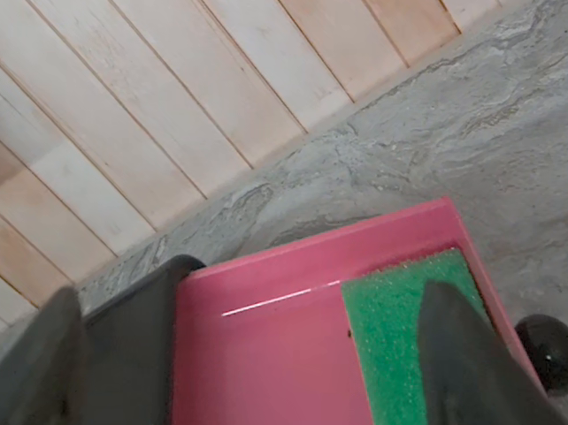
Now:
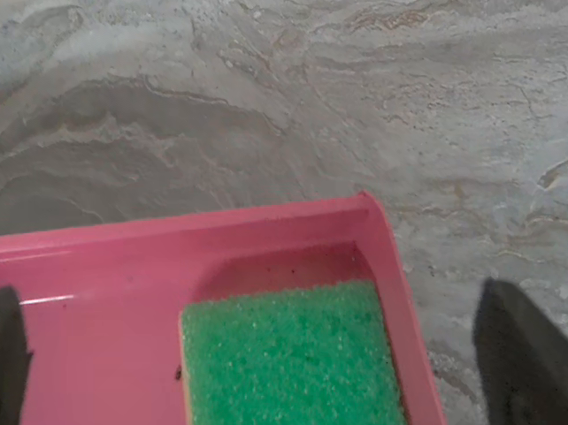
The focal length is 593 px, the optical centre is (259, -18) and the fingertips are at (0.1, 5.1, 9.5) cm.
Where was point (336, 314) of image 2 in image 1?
[436, 270]
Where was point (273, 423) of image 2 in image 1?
[403, 331]
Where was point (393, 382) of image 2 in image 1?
[479, 299]
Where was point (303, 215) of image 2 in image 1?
[403, 217]
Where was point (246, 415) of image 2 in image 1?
[386, 331]
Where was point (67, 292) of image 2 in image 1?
[273, 297]
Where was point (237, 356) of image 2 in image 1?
[376, 302]
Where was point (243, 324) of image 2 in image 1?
[377, 285]
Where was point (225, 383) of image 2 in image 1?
[372, 319]
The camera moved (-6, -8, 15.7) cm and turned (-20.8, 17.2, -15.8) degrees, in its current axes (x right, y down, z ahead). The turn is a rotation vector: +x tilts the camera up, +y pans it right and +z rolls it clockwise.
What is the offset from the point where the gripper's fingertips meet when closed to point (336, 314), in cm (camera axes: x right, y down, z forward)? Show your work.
Same point in image 1: (436, 270)
Lens distortion: small
Corrected for the turn = (436, 270) rotated by (20.8, -17.2, 15.8) degrees = (199, 41)
Parallax in y = 41 − 314 = -273 px
Pixels from centre = 41 − (-18) = 59 px
Depth = (focal length × move down − pixels from centre × move ahead) / parallax = (593 × (-8) − 59 × 15.7) / (-273) = (-4744 − 926.3) / (-273) = -5670.3 / (-273) = 20.8 cm
Right of the camera ≈ 2.7 cm
Down from the camera ≈ 10.9 cm
From the fingertips = (right, down, depth) − fingertips = (2.7, 10.9, 20.8) − (0.1, 5.1, 9.5) = (2.6, 5.8, 11.3) cm
Between the fingers? no
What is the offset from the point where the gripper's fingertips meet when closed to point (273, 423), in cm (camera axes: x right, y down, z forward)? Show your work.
Same point in image 1: (403, 331)
Lens distortion: small
Corrected for the turn = (403, 331) rotated by (20.8, -17.2, 15.8) degrees = (157, 82)
Parallax in y = 82 − 423 = -341 px
Pixels from centre = 82 − (-18) = 100 px
Depth = (focal length × move down − pixels from centre × move ahead) / parallax = (593 × (-8) − 100 × 15.7) / (-341) = (-4744 − 1570) / (-341) = -6314 / (-341) = 18.5 cm
Right of the camera ≈ 0.5 cm
Down from the camera ≈ 12.9 cm
From the fingertips = (right, down, depth) − fingertips = (0.5, 12.9, 18.5) − (0.1, 5.1, 9.5) = (0.4, 7.8, 9.0) cm
Between the fingers? no
